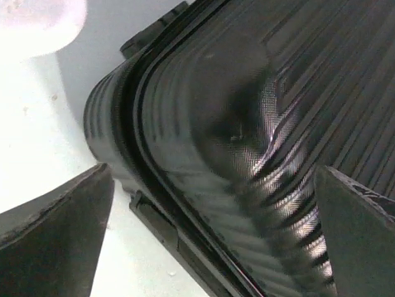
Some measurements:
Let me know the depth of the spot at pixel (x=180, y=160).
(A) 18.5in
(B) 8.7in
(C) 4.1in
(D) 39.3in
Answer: B
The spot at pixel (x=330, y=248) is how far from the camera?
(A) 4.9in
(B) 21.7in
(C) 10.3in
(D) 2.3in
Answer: A
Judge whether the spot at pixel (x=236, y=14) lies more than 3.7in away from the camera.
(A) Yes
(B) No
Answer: A
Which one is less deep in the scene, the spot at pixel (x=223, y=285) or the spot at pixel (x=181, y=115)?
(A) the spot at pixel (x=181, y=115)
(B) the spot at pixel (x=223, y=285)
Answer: A
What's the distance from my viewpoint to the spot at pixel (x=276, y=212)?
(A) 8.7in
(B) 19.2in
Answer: A
